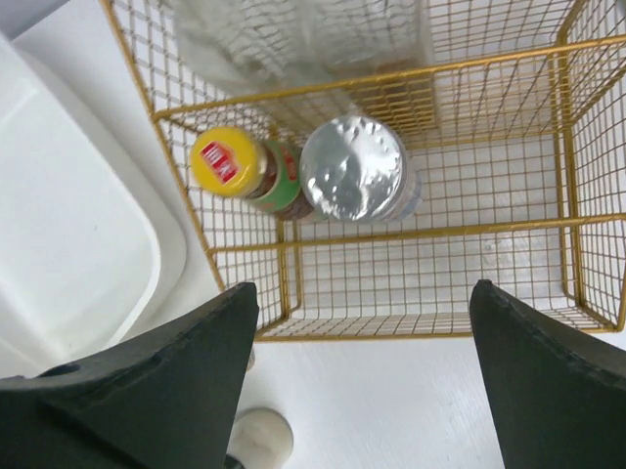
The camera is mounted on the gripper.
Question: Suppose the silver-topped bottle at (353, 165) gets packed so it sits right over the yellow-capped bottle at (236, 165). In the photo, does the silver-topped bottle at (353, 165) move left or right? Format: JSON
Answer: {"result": "left"}

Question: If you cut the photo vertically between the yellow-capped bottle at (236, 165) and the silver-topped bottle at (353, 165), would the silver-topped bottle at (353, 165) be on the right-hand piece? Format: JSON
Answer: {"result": "yes"}

